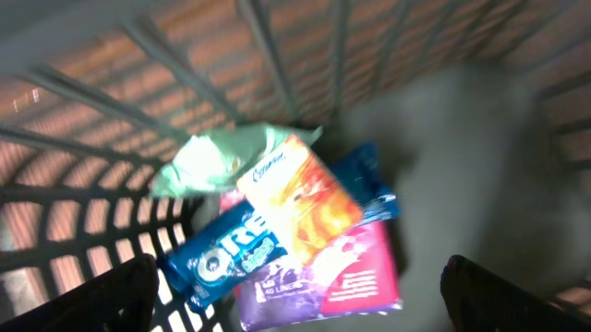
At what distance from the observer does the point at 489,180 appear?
0.954ft

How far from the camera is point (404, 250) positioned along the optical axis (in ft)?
0.951

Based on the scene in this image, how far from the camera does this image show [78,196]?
17.5 cm

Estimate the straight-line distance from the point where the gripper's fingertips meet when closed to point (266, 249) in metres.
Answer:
0.138

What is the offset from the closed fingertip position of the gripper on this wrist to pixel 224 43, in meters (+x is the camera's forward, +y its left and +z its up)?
(0.026, 0.029, 0.084)

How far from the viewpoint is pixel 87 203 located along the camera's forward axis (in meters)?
0.183

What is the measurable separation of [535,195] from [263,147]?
0.266 meters

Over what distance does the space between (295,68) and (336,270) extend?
15.6 cm

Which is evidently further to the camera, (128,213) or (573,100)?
(573,100)

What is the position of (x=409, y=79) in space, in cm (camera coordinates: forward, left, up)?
(27.9, -10.5, 8.1)

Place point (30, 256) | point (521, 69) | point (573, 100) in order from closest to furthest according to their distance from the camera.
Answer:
point (30, 256), point (573, 100), point (521, 69)

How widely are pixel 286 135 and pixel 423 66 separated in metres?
0.136

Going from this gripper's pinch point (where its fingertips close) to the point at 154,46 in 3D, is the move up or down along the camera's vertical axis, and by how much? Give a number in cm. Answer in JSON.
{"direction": "up", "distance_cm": 7.7}

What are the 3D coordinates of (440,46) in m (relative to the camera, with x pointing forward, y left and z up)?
(0.230, -0.110, 0.093)

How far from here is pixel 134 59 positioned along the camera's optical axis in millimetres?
108

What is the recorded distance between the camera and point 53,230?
163 mm

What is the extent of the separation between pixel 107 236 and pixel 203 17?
0.169m

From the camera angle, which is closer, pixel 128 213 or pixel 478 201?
pixel 128 213

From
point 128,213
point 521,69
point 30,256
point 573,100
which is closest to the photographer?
point 30,256

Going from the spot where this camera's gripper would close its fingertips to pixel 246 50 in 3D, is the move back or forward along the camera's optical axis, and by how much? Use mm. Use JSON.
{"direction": "forward", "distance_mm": 37}

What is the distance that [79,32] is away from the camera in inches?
3.50

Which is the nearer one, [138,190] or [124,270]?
[124,270]

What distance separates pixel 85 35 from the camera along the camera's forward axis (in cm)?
9.1

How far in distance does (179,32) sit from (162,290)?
20.3 cm

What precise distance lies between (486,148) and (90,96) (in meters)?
0.321

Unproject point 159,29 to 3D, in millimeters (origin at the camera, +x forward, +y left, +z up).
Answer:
(100, 46, 46)

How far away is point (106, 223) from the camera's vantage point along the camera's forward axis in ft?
0.658
